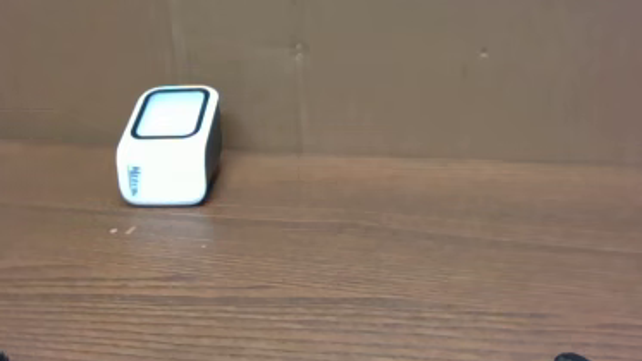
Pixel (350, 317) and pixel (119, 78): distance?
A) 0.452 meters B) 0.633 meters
A
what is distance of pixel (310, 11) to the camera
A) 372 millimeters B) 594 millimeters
B
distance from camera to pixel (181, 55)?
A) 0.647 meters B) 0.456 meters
A
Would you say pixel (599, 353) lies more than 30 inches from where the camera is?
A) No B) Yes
A
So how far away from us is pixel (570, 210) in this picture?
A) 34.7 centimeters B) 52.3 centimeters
B
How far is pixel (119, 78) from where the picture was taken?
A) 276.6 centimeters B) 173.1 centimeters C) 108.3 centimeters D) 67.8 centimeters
D
